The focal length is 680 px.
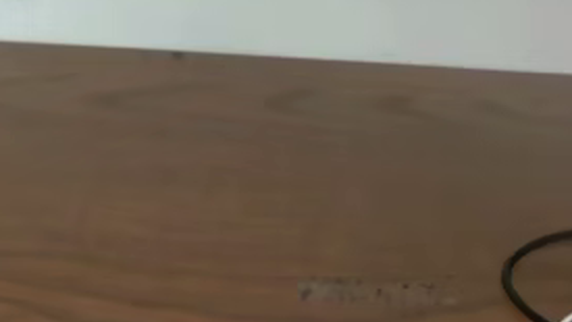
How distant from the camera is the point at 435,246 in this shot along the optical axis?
1.289 ft

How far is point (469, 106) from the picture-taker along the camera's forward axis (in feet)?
1.796

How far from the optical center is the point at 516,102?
0.562 m

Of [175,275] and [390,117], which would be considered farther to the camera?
[390,117]

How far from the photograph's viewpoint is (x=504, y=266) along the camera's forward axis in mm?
379

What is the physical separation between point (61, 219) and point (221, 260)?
0.323 ft

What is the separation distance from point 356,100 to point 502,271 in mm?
202

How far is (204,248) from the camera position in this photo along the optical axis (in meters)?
0.370

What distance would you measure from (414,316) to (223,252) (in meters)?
0.104

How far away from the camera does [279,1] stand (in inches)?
22.77

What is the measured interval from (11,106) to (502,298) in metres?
0.358

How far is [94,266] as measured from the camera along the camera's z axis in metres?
0.349

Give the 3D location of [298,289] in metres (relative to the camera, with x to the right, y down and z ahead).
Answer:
(0.005, 0.066, 0.350)

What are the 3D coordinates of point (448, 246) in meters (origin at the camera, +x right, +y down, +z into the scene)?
(0.089, 0.048, 0.394)

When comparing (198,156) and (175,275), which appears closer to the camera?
(175,275)

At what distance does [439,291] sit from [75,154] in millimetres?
243

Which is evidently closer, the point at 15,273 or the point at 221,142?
the point at 15,273

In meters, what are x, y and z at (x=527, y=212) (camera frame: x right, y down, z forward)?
(0.144, 0.032, 0.430)

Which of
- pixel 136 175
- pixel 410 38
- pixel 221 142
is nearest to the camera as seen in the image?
pixel 136 175

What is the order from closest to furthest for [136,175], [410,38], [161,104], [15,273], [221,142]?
1. [15,273]
2. [136,175]
3. [221,142]
4. [161,104]
5. [410,38]

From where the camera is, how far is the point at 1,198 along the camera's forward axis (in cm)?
39.0

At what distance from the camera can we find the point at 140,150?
451mm

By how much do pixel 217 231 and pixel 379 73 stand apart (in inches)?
10.32
